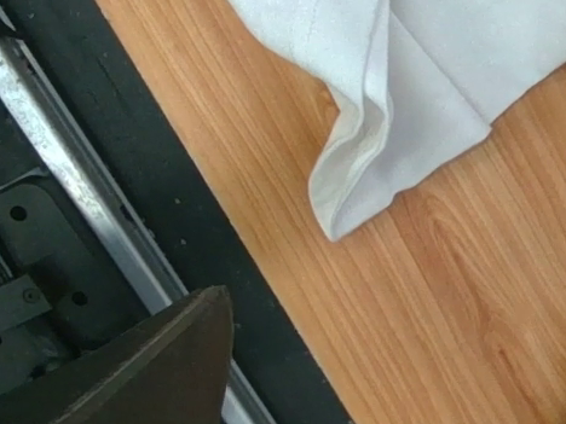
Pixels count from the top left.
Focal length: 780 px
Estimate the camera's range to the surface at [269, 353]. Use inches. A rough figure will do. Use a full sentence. Relative to the camera, the surface at [269, 353] sits at a depth of 14 in.
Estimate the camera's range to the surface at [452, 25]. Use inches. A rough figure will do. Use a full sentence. Relative to the camera, the surface at [452, 25] sits at a depth of 11 in.
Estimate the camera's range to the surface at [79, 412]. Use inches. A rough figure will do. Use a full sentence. Relative to the camera, the surface at [79, 412] sits at a depth of 4 in.
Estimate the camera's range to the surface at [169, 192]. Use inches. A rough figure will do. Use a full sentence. Relative to the camera, the surface at [169, 192] sits at a depth of 13 in.
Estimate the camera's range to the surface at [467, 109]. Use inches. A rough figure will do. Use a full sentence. Relative to the camera, the surface at [467, 109] sits at a depth of 11 in.
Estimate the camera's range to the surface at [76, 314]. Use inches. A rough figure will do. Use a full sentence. Relative to the camera, the surface at [76, 314] sits at a depth of 13 in.
